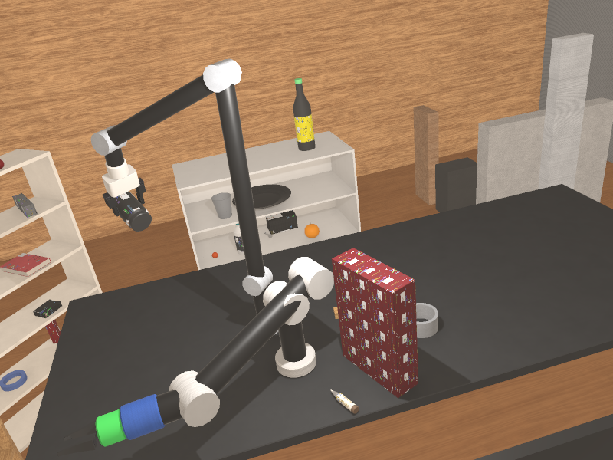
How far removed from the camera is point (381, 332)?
1.139 m

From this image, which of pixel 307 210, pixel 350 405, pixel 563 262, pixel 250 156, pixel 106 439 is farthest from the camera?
pixel 307 210

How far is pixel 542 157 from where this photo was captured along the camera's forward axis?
2.520 metres

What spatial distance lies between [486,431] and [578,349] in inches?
36.86

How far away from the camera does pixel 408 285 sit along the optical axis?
1.073 metres

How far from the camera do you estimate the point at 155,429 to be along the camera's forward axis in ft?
3.396

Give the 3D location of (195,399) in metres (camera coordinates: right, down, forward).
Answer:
(-0.222, 0.339, 1.025)

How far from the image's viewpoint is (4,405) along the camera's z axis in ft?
7.074

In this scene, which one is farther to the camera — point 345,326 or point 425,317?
point 425,317

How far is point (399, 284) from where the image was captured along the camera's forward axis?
42.20 inches

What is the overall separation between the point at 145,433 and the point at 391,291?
576mm

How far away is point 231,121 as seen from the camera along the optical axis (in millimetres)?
1159

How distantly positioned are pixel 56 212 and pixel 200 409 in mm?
1665

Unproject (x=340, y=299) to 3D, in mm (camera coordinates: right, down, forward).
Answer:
(82, 167, 1234)

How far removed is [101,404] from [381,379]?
0.704 meters

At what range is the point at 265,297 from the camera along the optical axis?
123.7 centimetres

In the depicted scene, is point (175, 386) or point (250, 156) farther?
point (250, 156)

